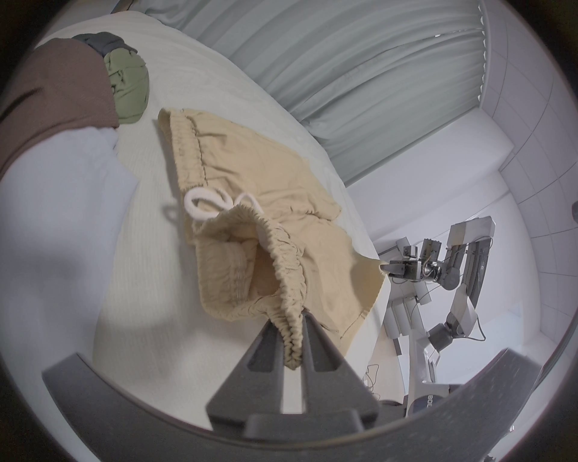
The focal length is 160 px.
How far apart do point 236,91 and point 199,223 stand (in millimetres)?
524

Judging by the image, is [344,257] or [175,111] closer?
[175,111]

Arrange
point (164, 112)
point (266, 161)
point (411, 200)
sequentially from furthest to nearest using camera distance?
1. point (411, 200)
2. point (266, 161)
3. point (164, 112)

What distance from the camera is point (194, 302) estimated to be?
0.332 feet

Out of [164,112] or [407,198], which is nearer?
[164,112]

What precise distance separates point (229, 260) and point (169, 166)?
0.124 metres

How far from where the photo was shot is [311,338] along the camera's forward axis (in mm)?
64

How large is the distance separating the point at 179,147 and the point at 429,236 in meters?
2.873

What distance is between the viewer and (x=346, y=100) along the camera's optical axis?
1023 mm

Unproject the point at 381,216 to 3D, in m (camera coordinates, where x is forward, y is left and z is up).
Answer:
(1.957, -1.277, 0.206)

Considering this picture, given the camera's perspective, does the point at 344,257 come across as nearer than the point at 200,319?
No

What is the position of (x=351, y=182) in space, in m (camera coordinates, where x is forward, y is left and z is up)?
(2.142, -0.912, 0.717)

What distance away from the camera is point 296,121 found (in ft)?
3.519

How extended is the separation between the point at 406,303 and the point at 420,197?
150.1 cm

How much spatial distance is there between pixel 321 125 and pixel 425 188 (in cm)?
159.9

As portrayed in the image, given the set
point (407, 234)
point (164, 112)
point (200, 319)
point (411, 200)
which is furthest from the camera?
point (407, 234)

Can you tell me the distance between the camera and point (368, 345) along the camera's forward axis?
0.995 ft

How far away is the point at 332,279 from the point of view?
0.273 metres

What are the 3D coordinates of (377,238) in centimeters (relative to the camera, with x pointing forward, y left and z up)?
(229.7, -142.1, -12.2)

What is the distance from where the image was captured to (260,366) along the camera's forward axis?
0.159 ft

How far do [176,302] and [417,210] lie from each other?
2427 millimetres

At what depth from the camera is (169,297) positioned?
8.9cm

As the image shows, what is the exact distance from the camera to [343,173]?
1968 millimetres
